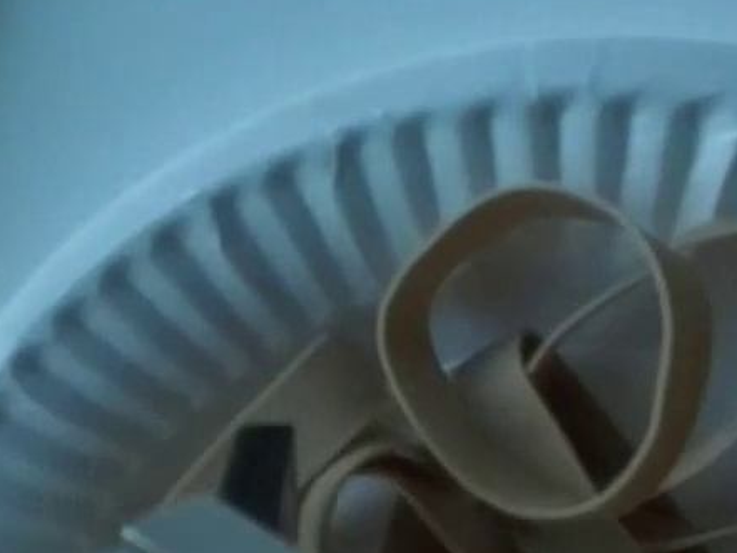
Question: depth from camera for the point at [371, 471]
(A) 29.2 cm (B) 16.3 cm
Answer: B

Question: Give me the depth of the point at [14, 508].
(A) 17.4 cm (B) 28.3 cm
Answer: A

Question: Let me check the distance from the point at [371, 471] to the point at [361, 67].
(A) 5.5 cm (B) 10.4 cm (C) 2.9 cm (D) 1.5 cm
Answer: A

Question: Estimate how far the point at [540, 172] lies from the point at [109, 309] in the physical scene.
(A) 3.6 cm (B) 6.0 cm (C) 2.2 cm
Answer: B

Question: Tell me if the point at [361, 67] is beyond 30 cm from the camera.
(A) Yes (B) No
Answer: B

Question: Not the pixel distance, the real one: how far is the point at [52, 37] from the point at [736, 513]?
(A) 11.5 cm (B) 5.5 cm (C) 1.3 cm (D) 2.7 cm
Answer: A

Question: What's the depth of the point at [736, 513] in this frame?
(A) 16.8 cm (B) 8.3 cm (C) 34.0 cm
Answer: A

